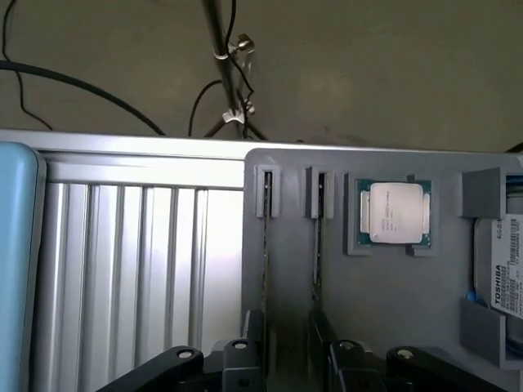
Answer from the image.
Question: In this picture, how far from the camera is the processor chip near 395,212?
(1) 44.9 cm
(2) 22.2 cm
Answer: (2)

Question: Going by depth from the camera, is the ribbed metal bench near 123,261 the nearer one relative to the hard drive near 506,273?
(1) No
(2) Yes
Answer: (1)

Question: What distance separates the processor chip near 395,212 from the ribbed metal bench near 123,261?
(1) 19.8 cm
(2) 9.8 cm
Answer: (1)

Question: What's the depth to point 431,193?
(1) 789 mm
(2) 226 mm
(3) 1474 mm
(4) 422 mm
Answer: (2)

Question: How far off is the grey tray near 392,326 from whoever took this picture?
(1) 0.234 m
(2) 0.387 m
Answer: (1)

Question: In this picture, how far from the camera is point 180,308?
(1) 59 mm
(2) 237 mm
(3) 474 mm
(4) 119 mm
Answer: (2)

